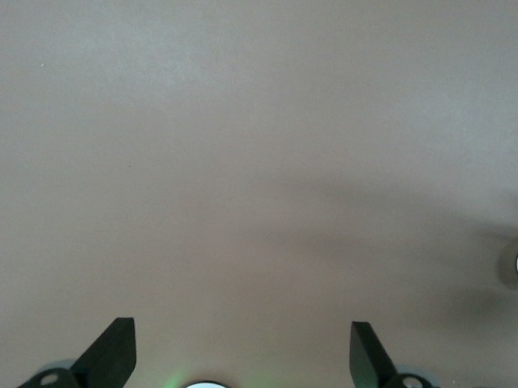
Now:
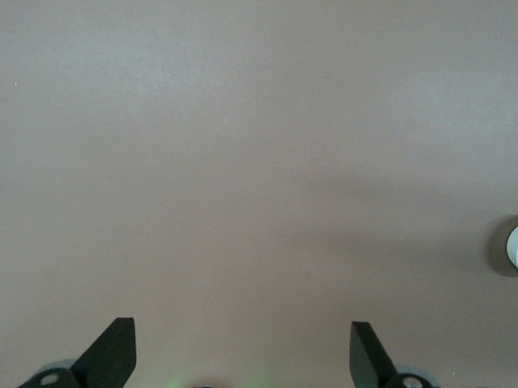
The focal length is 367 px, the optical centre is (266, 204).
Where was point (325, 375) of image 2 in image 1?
[328, 376]
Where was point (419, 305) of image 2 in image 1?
[426, 313]
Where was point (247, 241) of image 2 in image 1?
[262, 239]
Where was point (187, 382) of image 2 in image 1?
[190, 375]
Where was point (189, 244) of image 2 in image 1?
[204, 237]
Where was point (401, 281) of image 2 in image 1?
[411, 289]
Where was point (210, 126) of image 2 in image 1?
[235, 121]
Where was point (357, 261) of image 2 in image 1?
[369, 265]
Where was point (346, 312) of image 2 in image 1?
[354, 316]
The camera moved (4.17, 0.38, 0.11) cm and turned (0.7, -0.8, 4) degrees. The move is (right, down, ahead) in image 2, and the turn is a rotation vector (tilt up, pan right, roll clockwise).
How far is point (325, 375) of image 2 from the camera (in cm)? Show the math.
In image 1: (328, 376)
Lens distortion: small
Without the rotation = (328, 376) rotated by (-0.7, 0.8, -4) degrees = (346, 377)
Shift in x = 346 - 325 = 21 px
Pixels from centre = 346 - 266 = 80 px
Depth = (focal length * move right - pixels from centre * move ahead) / shift = (367 * 4.17 - 80 * 0.11) / 21 = (1530.39 - 8.8) / 21 = 1521.59 / 21 = 72.5 cm
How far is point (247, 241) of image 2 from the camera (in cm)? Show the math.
In image 1: (262, 239)
Lens distortion: small
Without the rotation = (262, 239) rotated by (-0.7, 0.8, -4) degrees = (270, 244)
Shift in x = 270 - 247 = 23 px
Pixels from centre = 270 - 266 = 4 px
Depth = (focal length * move right - pixels from centre * move ahead) / shift = (367 * 4.17 - 4 * 0.11) / 23 = (1530.39 - 0.44) / 23 = 1529.95 / 23 = 66.5 cm
